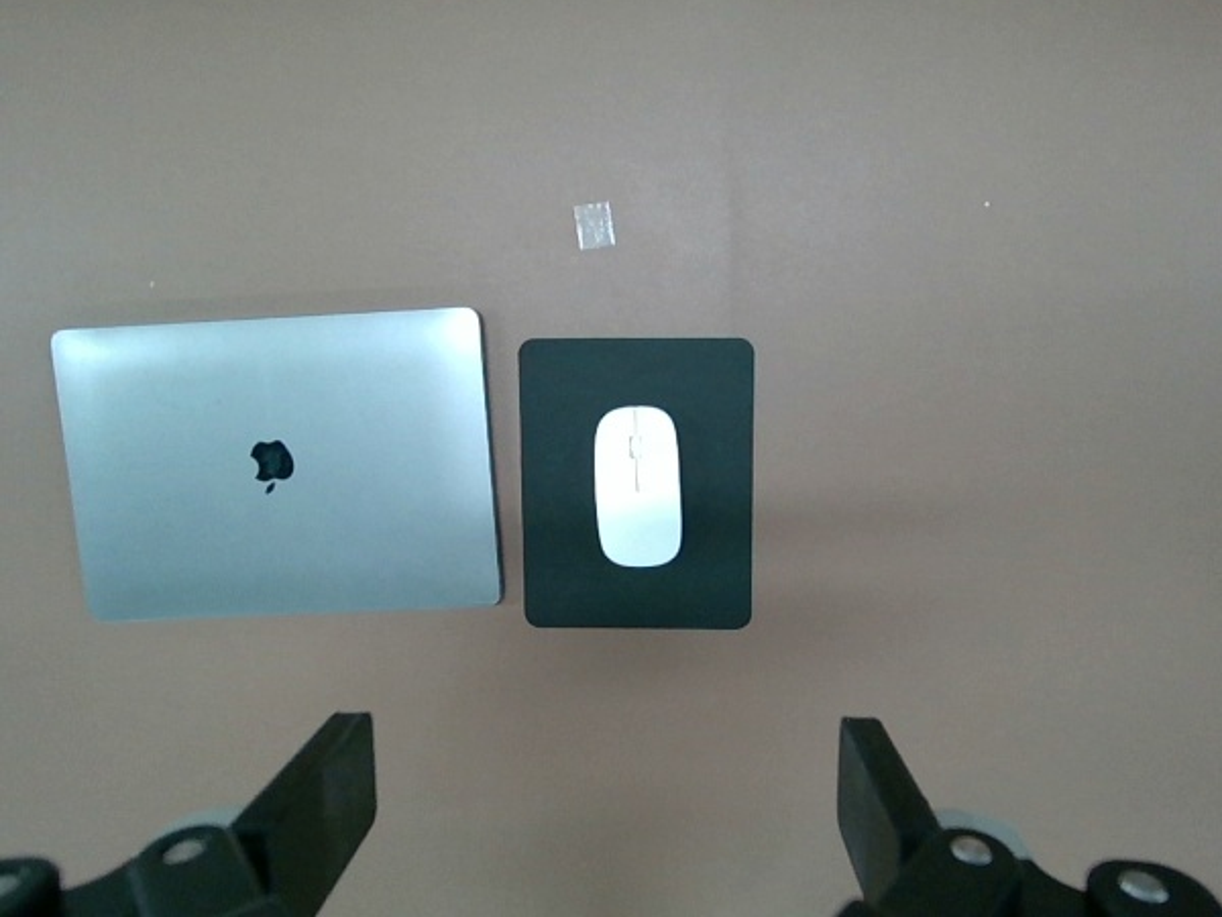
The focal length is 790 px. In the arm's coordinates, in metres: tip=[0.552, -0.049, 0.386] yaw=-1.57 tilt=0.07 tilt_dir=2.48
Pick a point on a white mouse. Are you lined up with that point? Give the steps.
White mouse: pixel (636, 443)
Spot straight below the gripper: (666, 451)
Offset right in the image ≈ -0.020 m
Offset up in the image ≈ 0.006 m
Image right, in the arm's axes = (cos(yaw), sin(yaw)) = (cos(-1.57), sin(-1.57)) = (0.001, -1.000)
Image up, in the arm's axes = (-sin(yaw), cos(yaw)) = (1.000, 0.001)
Move = offset right × image right + offset up × image up = -0.020 × (0.001, -1.000) + 0.006 × (1.000, 0.001) = (0.006, 0.020) m
Target = tip + move = (0.552, -0.049) + (0.006, 0.020) = (0.558, -0.029) m
Length of the move = √(0.006² + 0.020²) = 0.021 m
Lined up (within 0.02 m)? 0.021 ≥ 0.02, so no
